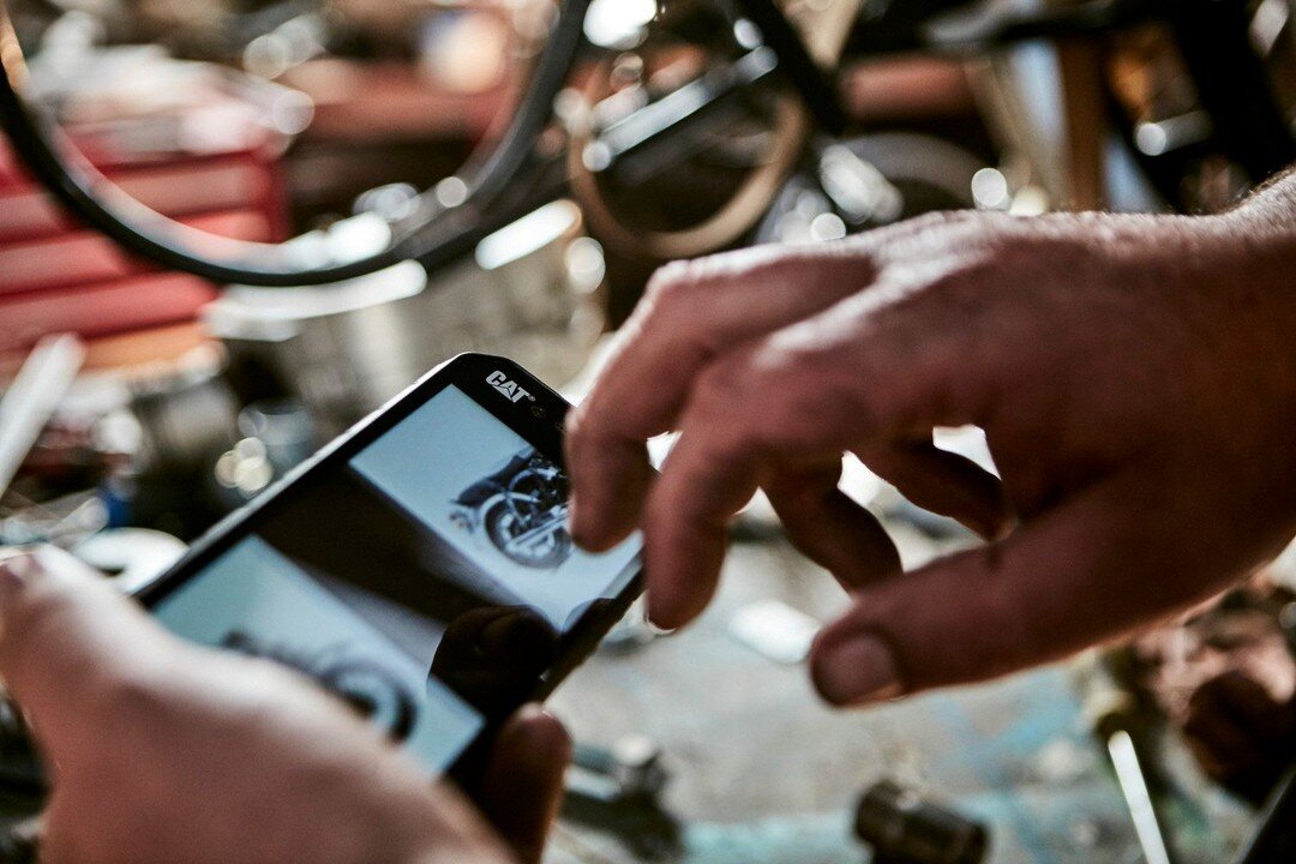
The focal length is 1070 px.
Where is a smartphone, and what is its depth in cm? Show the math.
Position in the image: (418, 564)
Edge pixels: (173, 630), (635, 540)
Size in the image = √((635 − 173)² + (630 − 540)²) = 471 px
Real size ≈ 11.8 cm
Depth = focal length × real size ÷ size in the image = 1070 × 11.8 ÷ 471 = 26.8 cm
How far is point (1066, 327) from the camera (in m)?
0.216
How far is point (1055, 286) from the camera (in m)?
0.222
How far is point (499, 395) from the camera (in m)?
0.294
